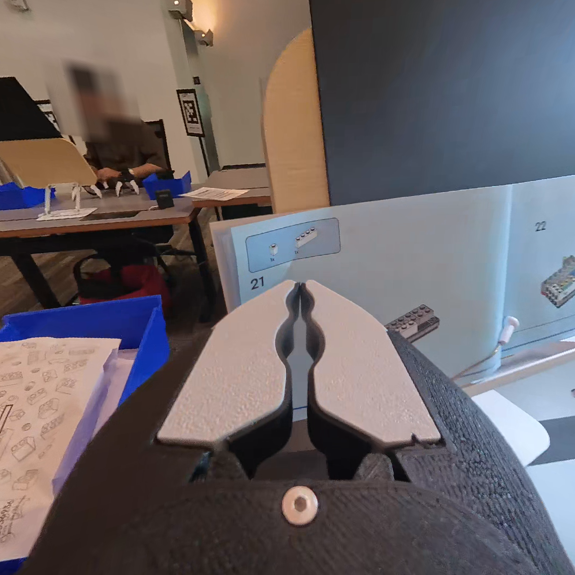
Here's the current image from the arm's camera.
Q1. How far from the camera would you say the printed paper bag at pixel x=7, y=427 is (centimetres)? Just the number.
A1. 28.8

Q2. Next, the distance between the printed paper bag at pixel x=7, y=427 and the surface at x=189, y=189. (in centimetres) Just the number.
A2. 175.0

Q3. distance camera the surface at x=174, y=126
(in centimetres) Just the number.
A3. 387.8

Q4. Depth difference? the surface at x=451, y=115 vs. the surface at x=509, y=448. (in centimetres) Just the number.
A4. 11.5

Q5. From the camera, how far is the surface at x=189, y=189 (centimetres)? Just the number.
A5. 185.3

